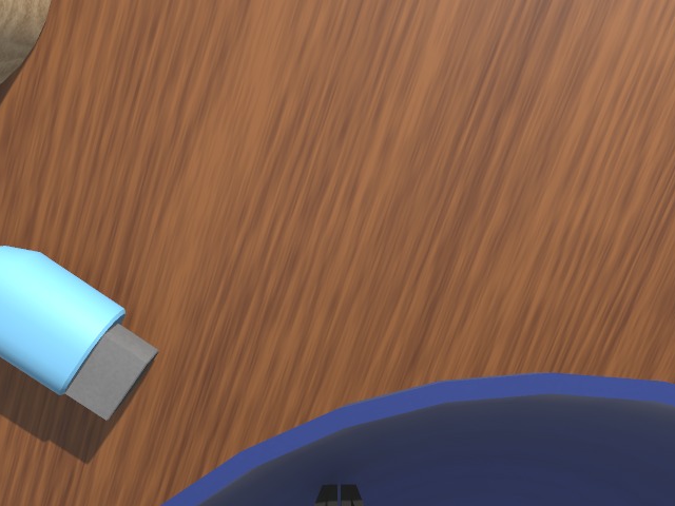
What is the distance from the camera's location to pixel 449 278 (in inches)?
5.27

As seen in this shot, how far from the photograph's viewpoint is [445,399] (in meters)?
0.090

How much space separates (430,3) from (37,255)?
0.292ft

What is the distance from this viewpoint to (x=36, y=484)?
14.5 cm

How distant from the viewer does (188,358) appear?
13.9cm

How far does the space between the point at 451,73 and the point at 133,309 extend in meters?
0.080

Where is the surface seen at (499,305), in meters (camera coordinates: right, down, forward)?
(0.033, 0.011, 0.135)

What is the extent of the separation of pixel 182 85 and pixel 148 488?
0.087m

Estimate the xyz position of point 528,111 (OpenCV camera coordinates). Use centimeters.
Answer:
(3.7, -2.7, 12.7)

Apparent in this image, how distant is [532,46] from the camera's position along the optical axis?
0.409 ft

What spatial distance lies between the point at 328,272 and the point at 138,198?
41 millimetres

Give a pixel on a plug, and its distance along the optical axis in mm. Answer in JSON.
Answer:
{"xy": [53, 328], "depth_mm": 121}

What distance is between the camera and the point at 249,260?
0.441 feet

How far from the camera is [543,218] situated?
0.429 ft

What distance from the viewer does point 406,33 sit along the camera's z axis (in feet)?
0.410
